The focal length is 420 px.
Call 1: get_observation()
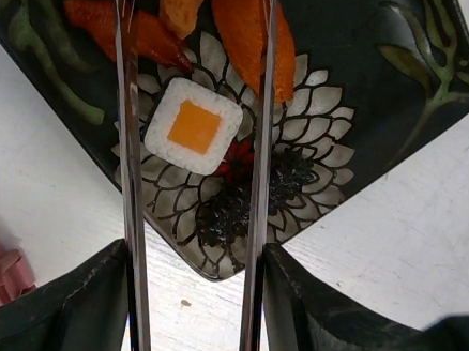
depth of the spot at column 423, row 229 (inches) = 11.5
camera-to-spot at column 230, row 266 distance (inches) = 9.4
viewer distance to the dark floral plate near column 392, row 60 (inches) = 9.4
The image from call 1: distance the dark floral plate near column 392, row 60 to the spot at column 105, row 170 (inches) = 6.5
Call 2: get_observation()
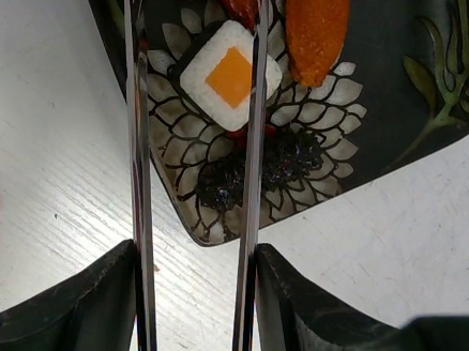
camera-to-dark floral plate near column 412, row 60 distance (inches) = 9.9
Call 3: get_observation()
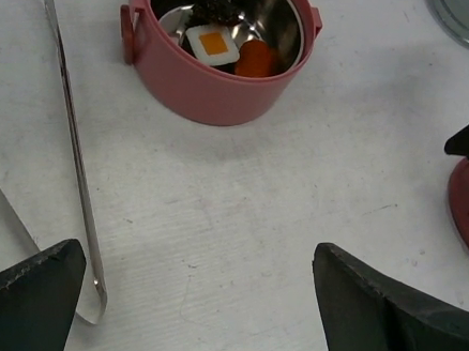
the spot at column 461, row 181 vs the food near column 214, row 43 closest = food near column 214, row 43
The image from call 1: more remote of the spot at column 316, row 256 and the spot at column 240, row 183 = spot at column 316, row 256
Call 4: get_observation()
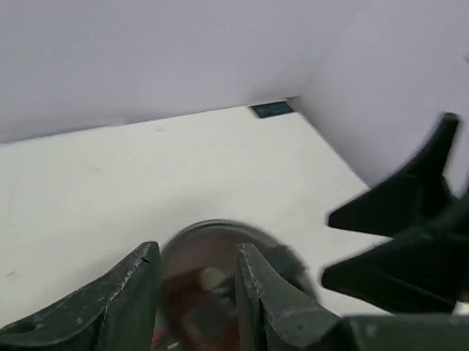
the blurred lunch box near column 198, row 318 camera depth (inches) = 11.6
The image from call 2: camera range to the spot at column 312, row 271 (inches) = 11.6
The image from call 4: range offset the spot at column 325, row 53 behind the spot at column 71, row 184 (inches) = 12.6
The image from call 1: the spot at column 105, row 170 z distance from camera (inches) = 8.2
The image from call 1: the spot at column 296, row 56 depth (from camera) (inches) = 9.0
